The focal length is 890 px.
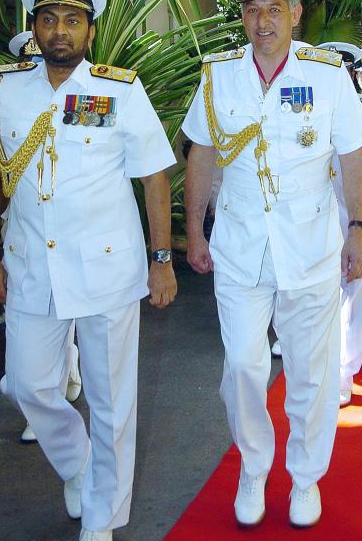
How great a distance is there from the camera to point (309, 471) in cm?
329

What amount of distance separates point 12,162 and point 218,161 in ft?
2.57

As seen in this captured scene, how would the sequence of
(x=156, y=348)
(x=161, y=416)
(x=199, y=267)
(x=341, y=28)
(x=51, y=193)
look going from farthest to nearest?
(x=341, y=28)
(x=156, y=348)
(x=161, y=416)
(x=199, y=267)
(x=51, y=193)

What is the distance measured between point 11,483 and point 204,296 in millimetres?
3953

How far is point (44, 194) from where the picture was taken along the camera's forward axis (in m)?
2.93

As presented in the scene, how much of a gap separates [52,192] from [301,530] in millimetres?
1507

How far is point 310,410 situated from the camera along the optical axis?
10.7 ft

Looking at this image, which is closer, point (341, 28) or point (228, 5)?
point (228, 5)

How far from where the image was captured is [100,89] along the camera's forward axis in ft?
9.78

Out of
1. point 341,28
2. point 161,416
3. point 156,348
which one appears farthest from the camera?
point 341,28

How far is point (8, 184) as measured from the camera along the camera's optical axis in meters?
3.02

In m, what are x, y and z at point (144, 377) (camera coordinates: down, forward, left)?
(0.64, 5.33, 0.22)

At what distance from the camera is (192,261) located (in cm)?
343

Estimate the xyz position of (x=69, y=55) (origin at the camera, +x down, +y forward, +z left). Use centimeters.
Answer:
(-71, 293, 37)

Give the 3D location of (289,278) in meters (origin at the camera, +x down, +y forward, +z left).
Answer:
(0.03, 3.14, -0.38)

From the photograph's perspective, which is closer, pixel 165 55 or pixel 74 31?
pixel 74 31

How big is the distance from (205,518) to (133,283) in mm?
973

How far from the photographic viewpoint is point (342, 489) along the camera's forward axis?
3.61 m

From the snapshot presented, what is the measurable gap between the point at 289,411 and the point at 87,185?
115 centimetres

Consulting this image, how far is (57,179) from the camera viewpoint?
2927mm

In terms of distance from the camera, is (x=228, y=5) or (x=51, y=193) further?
(x=228, y=5)

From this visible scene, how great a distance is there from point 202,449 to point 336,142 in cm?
164

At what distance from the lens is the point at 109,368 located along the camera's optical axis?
3.00 m
